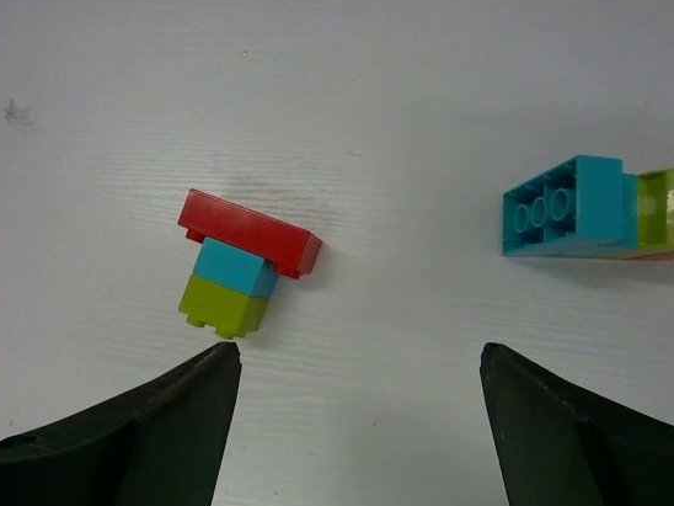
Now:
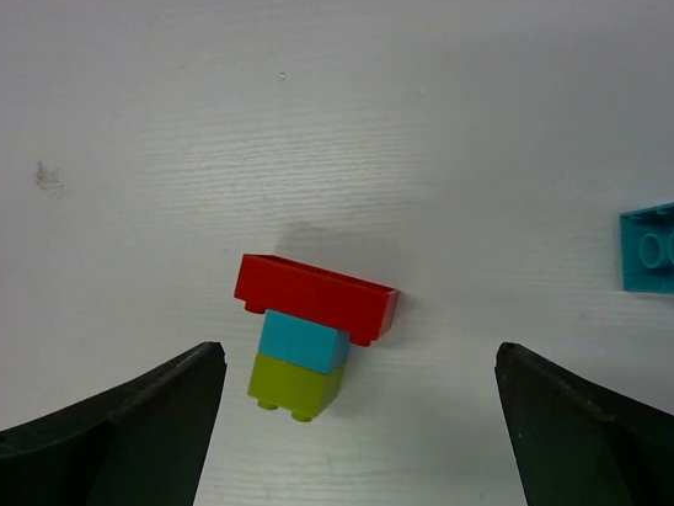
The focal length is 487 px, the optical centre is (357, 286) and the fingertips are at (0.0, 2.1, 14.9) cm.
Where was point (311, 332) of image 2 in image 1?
[241, 260]
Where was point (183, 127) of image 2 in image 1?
[151, 86]
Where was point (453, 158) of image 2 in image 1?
[376, 137]
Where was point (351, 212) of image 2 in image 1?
[288, 172]
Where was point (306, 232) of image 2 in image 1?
[249, 185]
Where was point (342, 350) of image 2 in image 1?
[268, 280]
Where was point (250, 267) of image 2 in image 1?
[194, 200]
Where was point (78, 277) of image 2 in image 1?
[33, 206]
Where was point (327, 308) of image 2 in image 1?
[258, 239]
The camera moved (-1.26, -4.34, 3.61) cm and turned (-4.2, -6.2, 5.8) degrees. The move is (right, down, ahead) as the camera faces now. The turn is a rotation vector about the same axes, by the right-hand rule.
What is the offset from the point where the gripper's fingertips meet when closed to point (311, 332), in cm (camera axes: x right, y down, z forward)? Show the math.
Same point in image 1: (241, 260)
Lens distortion: small
Corrected for the turn = (241, 260) rotated by (4.2, 6.2, -5.8) degrees = (291, 234)
Shift in y = 234 − 332 = -98 px
Pixels from centre = 234 − 286 = -52 px
Depth = (focal length × move down − pixels from centre × move ahead) ÷ shift = (487 × (-4.34) − (-52) × 3.61) ÷ (-98) = (-2113.58 − (-187.72)) ÷ (-98) = -1925.86 ÷ (-98) = 19.7 cm
Right of the camera = (x − centre x) × depth ÷ focal length = (311 − 357) × 19.7 ÷ 487 = -1.9 cm
Down from the camera = (y − centre y) × depth ÷ focal length = (332 − 286) × 19.7 ÷ 487 = 1.9 cm
Offset = (right, down, depth) − fingertips = (-1.9, 1.9, 19.7) − (0.0, 2.1, 14.9) = (-1.9, -0.2, 4.8) cm
Between the fingers? no
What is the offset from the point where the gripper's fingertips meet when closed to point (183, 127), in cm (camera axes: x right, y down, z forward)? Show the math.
Same point in image 1: (151, 86)
Lens distortion: small
Corrected for the turn = (151, 86) rotated by (4.2, 6.2, -5.8) degrees = (185, 72)
Shift in y = 72 − 127 = -55 px
Pixels from centre = 72 − 286 = -214 px
Depth = (focal length × move down − pixels from centre × move ahead) ÷ shift = (487 × (-4.34) − (-214) × 3.61) ÷ (-55) = (-2113.58 − (-772.54)) ÷ (-55) = -1341.04 ÷ (-55) = 24.4 cm
Right of the camera = (x − centre x) × depth ÷ focal length = (183 − 357) × 24.4 ÷ 487 = -8.7 cm
Down from the camera = (y − centre y) × depth ÷ focal length = (127 − 286) × 24.4 ÷ 487 = -8.0 cm
Offset = (right, down, depth) − fingertips = (-8.7, -8.0, 24.4) − (0.0, 2.1, 14.9) = (-8.7, -10.1, 9.5) cm
Between the fingers? no
